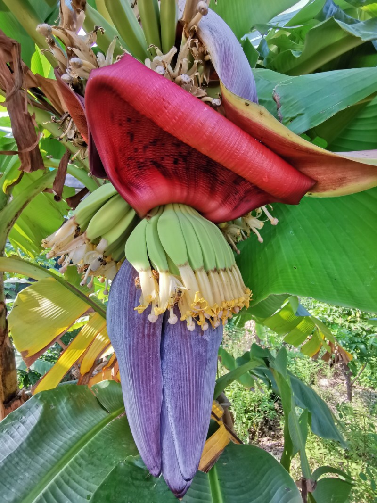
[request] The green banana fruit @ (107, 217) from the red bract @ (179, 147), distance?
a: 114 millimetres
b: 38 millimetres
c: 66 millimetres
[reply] a
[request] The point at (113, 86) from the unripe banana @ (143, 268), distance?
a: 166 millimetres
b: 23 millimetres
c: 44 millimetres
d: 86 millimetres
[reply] a
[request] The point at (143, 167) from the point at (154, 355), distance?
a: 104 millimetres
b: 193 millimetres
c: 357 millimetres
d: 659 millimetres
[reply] b
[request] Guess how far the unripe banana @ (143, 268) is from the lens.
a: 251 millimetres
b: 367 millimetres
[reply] b
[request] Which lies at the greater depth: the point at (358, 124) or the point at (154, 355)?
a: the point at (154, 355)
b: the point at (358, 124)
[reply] b
